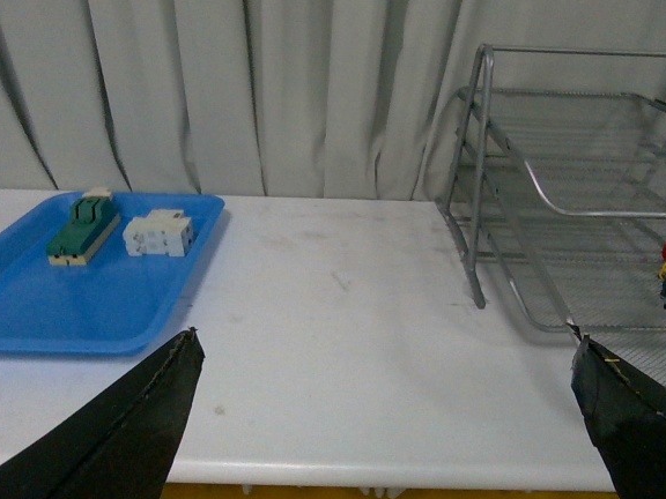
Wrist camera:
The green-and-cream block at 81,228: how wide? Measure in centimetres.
5.5 centimetres
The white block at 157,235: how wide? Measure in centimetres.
8.4 centimetres
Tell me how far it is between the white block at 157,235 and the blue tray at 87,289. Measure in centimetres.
10.0 centimetres
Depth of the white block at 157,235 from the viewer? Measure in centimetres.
56.6 centimetres
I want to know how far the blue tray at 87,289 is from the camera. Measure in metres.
0.529 metres
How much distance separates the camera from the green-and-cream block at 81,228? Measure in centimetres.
58.0 centimetres
